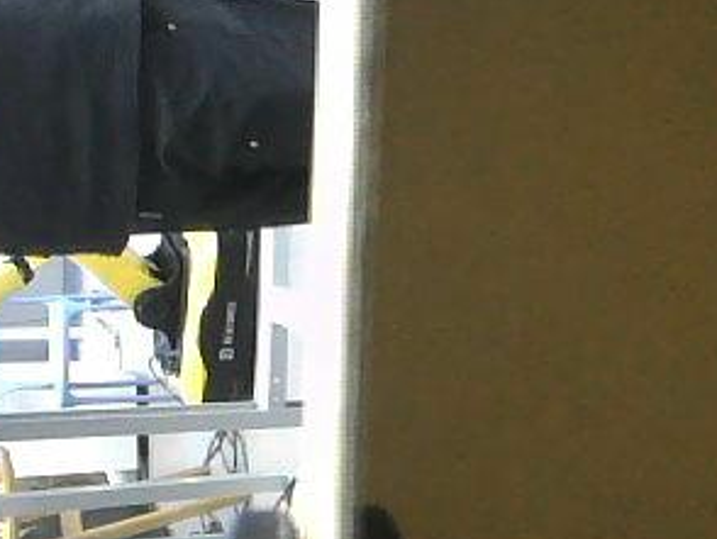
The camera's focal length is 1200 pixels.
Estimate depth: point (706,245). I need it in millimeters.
156 mm
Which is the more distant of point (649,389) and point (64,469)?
point (64,469)
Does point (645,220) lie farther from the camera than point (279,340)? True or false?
false
